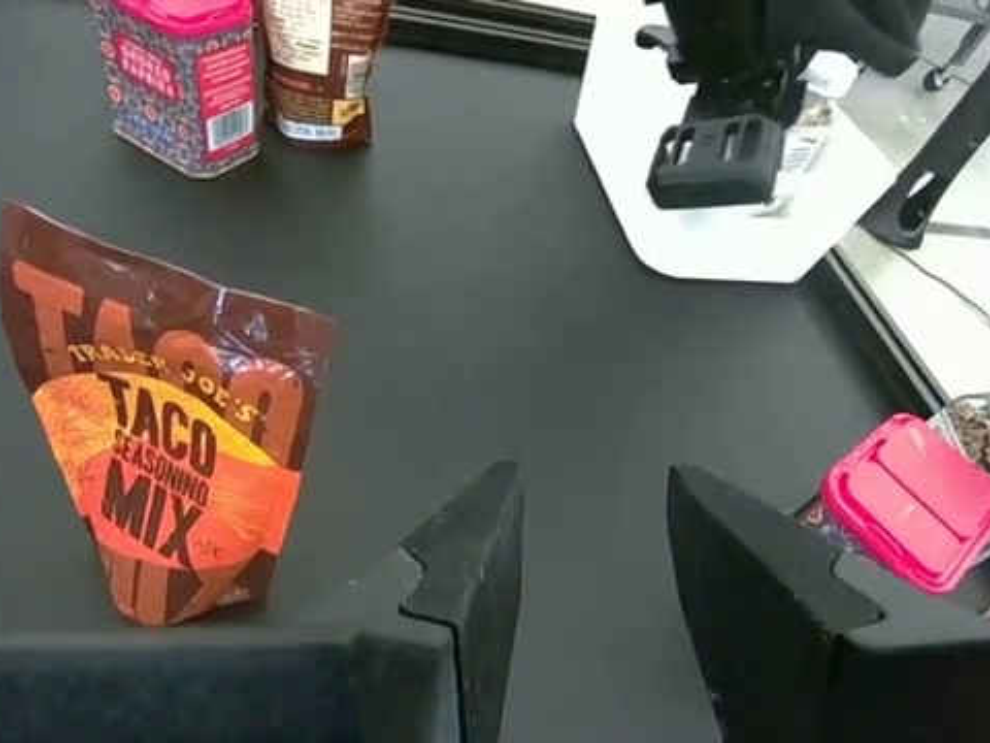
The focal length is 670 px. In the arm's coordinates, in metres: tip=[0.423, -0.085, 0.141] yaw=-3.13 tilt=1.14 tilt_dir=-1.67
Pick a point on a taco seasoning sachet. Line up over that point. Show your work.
Taco seasoning sachet: at (161, 442)
Going straight down, the gripper lands at: (463, 740)
Offset right in the picture ≈ -0.095 m
Offset up in the picture ≈ 0.046 m
Picture right, in the arm's axes = (cos(yaw), sin(yaw)) = (cos(-3.13), sin(-3.13)) = (-1.000, -0.012)
Picture up, in the arm's axes = (-sin(yaw), cos(yaw)) = (0.012, -1.000)
Move = offset right · picture right + offset up · picture up = -0.095 · (-1.000, -0.012) + 0.046 · (0.012, -1.000) = (0.096, -0.045) m
Target = tip + move = (0.423, -0.085) + (0.096, -0.045) = (0.519, -0.130) m
Length of the move = √(0.096² + (-0.045)²) = 0.106 m
Lined up before moving (within 0.02 m)? 0.106 ≥ 0.02, so no
